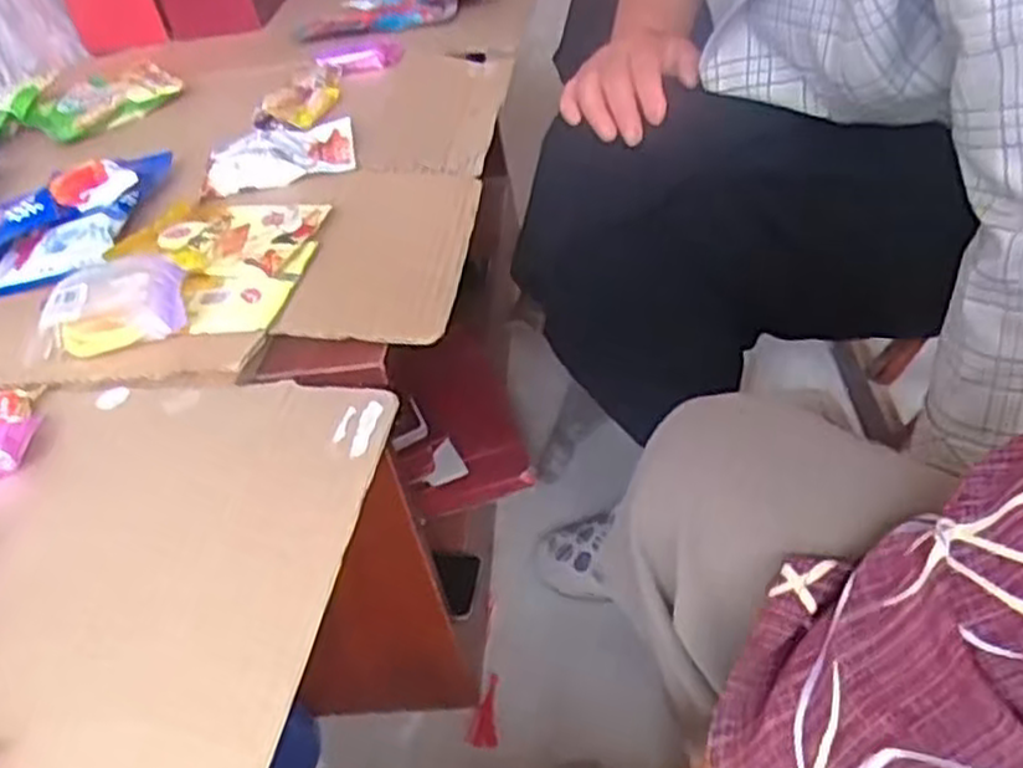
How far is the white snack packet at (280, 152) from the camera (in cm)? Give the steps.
Edge pixels: (206, 170), (354, 144)
Real span ≈ 12.8 cm
Apparent span = √((354 - 206)² + (170 - 144)²) = 150 px
Focal length ≈ 900 px
Distance from the camera = focal length · real span / apparent span = 900 · 12.8 / 150 = 76.8 cm
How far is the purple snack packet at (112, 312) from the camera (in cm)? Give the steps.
Edge pixels: (37, 325), (182, 288)
Real span ≈ 10.2 cm
Apparent span = √((182 - 37)² + (325 - 288)²) = 150 px
Distance from the camera = focal length · real span / apparent span = 900 · 10.2 / 150 = 61.2 cm
